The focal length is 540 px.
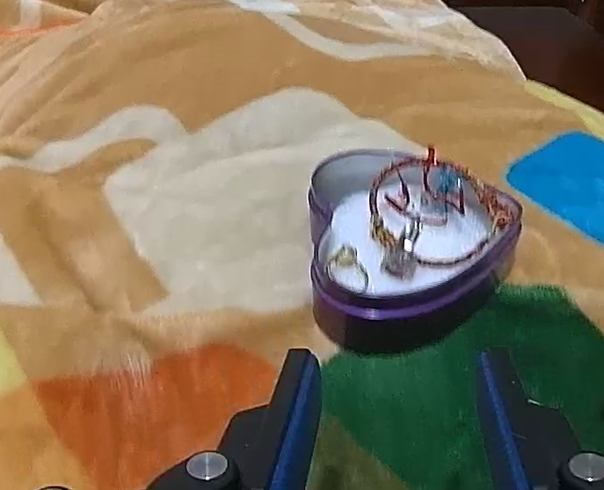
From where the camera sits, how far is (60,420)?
17.2 centimetres

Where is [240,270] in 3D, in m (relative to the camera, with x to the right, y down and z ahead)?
(-0.029, 0.012, 0.253)

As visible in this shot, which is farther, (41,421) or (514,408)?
(41,421)

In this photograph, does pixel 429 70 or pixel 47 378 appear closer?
pixel 47 378

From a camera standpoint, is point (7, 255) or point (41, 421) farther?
point (7, 255)

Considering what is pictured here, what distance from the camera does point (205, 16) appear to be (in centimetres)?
36.4

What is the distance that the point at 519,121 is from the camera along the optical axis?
0.331 metres

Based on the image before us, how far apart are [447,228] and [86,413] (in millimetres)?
174

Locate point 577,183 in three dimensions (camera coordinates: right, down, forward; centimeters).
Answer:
(16.5, -3.7, 29.5)

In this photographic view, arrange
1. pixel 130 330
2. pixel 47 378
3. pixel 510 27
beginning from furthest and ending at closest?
pixel 510 27
pixel 130 330
pixel 47 378

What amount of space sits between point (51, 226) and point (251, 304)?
0.372 feet

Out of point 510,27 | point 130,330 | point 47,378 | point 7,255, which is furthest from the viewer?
point 510,27

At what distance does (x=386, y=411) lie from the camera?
0.669 ft

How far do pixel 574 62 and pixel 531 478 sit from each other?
196.8 centimetres

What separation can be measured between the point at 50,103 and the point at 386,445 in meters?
0.283

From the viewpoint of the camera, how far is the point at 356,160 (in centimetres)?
26.6

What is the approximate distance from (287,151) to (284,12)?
15.5 centimetres

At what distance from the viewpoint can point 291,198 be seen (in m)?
0.288

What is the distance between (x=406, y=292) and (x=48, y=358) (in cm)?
13.9

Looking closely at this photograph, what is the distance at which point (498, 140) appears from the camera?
0.321m

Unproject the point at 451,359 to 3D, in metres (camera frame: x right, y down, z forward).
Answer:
(0.062, 0.049, 0.217)

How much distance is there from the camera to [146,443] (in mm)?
176

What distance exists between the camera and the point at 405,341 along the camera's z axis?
8.55 inches
